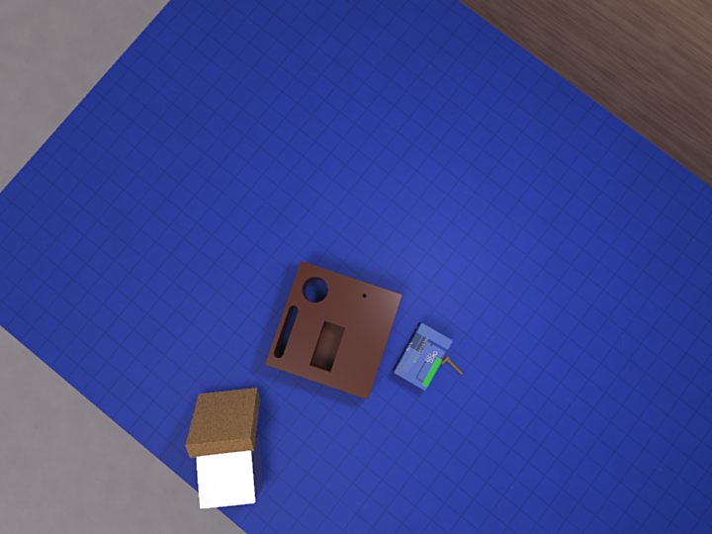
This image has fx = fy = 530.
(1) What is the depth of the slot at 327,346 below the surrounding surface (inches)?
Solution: 1.9
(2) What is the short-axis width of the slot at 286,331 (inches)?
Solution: 0.6
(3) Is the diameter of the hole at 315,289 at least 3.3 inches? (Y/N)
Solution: N.
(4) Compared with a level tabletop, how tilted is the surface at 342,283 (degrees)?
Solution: 0
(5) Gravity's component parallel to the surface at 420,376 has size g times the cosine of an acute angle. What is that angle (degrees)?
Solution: 90
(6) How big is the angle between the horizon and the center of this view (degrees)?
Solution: 84
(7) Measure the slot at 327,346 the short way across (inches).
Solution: 1.4
